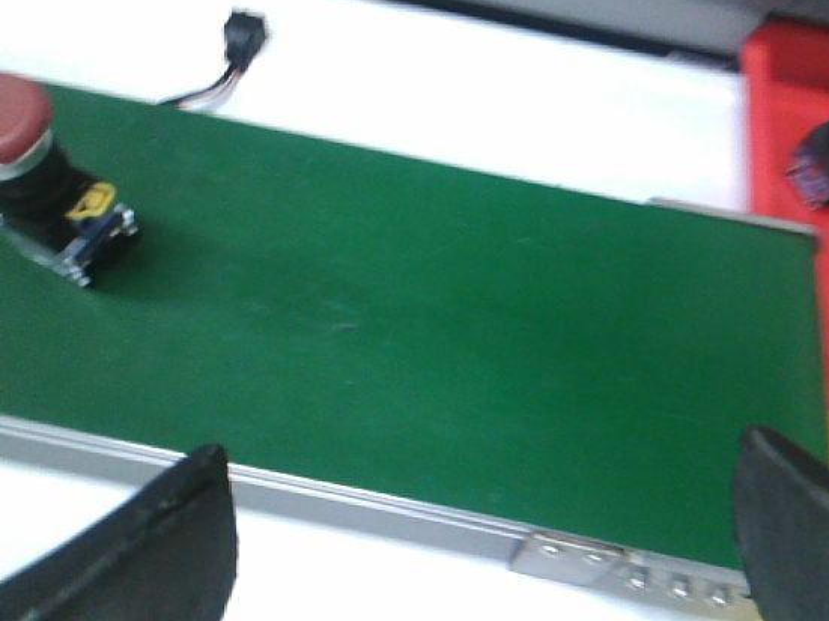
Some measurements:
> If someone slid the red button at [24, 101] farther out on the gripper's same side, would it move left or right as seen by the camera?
left
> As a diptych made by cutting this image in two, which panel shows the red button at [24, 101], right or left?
left
